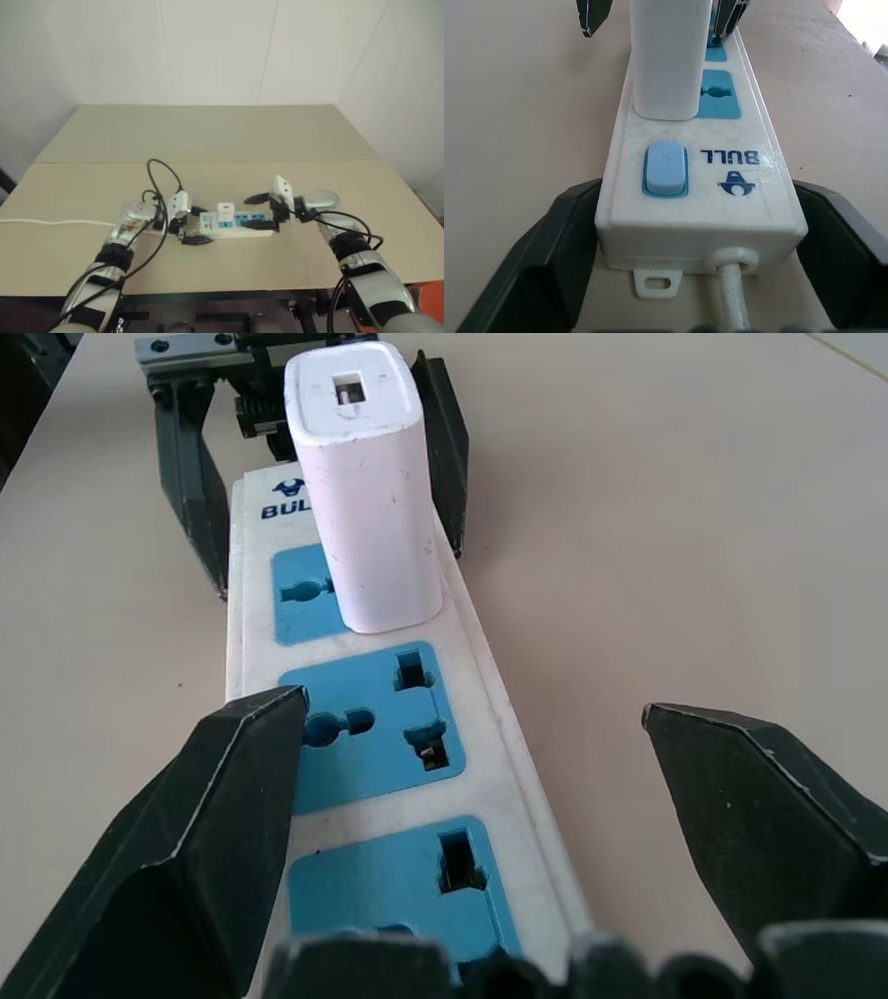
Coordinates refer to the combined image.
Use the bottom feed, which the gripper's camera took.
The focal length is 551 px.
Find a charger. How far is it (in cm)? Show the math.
Pixel: (368, 485)
Endpoints: (311, 498), (429, 474)
Size in the image = √((429 − 311)² + (498 − 474)²) = 120 px
True size ≈ 2.3 cm
Distance = focal length × true size ÷ size in the image = 551 × 2.3 ÷ 120 = 10.6 cm
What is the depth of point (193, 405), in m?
0.17
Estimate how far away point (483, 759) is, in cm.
10.5
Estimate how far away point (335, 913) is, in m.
0.08
